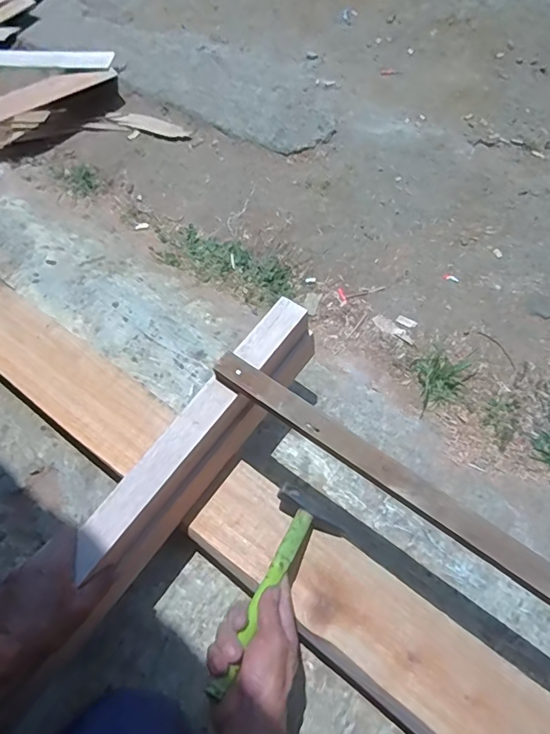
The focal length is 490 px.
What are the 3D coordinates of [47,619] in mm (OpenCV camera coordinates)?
(-216, 239, 465)

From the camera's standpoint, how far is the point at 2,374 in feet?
2.535

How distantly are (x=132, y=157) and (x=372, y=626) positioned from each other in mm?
1159

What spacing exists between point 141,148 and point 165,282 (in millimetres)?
494

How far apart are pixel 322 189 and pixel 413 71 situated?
0.563 meters

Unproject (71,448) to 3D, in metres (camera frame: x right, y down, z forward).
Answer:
(-0.322, 0.128, 0.775)

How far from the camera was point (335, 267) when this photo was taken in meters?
1.015

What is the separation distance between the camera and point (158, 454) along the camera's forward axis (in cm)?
57.4

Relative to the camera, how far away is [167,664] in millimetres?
630

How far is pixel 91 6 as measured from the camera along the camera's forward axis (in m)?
1.556

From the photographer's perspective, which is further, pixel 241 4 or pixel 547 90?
pixel 241 4

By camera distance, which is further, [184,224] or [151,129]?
[151,129]

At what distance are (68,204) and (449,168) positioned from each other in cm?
88.0

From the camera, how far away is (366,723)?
581mm

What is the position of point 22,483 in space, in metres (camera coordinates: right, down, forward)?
(-0.393, 0.181, 0.761)

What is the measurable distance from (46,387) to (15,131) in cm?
91.2

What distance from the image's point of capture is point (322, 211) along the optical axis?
42.56 inches

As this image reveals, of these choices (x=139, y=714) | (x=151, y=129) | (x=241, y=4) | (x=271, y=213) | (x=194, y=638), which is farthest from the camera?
(x=241, y=4)

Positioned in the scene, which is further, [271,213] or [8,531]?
[271,213]

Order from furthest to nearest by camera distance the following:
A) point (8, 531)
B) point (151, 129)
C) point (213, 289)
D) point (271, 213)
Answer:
point (151, 129), point (271, 213), point (213, 289), point (8, 531)

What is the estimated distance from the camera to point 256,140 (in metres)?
1.175

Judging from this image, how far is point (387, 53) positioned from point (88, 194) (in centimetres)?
95.0

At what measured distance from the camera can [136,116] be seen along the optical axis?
1288 millimetres
